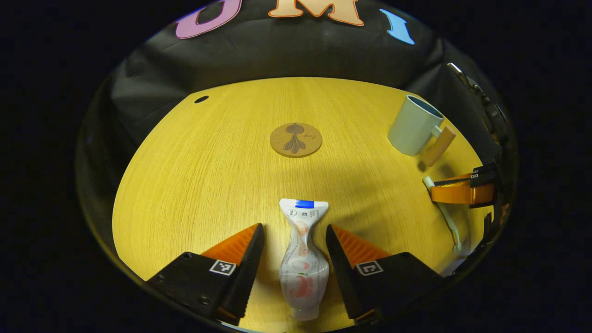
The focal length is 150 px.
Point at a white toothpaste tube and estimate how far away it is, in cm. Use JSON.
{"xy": [305, 265], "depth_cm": 10.0}
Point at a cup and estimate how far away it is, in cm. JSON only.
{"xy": [403, 140], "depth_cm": 18.8}
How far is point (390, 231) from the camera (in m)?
0.129
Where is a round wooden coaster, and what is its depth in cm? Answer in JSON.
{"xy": [297, 139], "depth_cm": 21.1}
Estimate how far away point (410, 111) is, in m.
0.150
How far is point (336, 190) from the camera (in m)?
0.165
